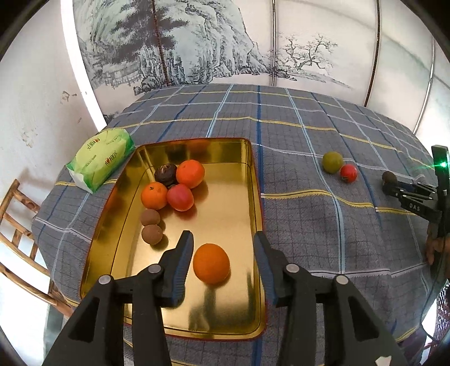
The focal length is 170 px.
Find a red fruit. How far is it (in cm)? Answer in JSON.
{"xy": [180, 197], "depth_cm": 20.4}
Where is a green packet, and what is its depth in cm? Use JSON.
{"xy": [100, 155], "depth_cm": 24.9}
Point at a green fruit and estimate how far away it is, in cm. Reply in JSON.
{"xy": [332, 160], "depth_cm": 23.7}
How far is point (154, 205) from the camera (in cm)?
20.6
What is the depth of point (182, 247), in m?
0.094
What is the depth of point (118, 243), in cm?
18.7
